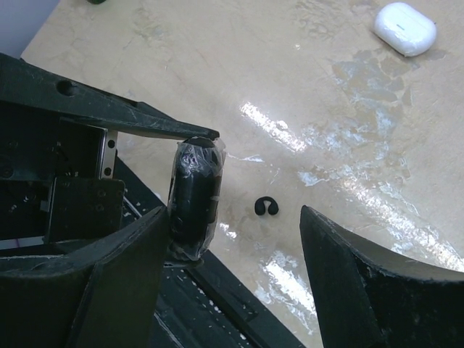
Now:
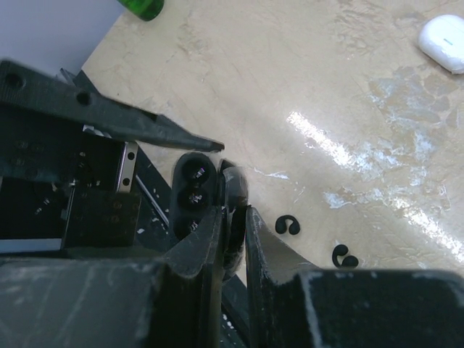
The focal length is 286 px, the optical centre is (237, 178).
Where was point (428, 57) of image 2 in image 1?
[383, 41]
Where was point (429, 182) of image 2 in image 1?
[391, 155]
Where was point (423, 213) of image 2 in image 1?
[388, 183]
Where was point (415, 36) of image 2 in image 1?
[371, 22]
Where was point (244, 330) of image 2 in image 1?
[232, 313]
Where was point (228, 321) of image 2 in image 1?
[214, 306]
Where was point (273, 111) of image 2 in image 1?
[242, 96]
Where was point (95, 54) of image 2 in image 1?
[36, 40]
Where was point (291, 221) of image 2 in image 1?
[269, 202]
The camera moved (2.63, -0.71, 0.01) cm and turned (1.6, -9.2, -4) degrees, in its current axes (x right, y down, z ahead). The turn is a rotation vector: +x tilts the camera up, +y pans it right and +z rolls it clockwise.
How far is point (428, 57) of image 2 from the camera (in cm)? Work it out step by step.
Same point in image 1: (383, 41)
Lens distortion: small
Corrected for the turn = (383, 41) rotated by (-1.6, 9.2, 4) degrees = (454, 50)
Shift in x = 454 − 428 = 26 px
Pixels from centre = 454 − 237 = 217 px
Depth = (focal length × move right − pixels from centre × move ahead) ÷ shift = (286 × 2.63 − 217 × 0.01) ÷ 26 = (752.18 − 2.17) ÷ 26 = 750.01 ÷ 26 = 28.8 cm
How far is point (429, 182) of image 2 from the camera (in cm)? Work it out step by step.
Same point in image 1: (391, 155)
Lens distortion: small
Corrected for the turn = (391, 155) rotated by (-1.6, 9.2, 4) degrees = (457, 175)
Shift in x = 457 − 429 = 28 px
Pixels from centre = 457 − 237 = 220 px
Depth = (focal length × move right − pixels from centre × move ahead) ÷ shift = (286 × 2.63 − 220 × 0.01) ÷ 28 = (752.18 − 2.2) ÷ 28 = 749.98 ÷ 28 = 26.8 cm
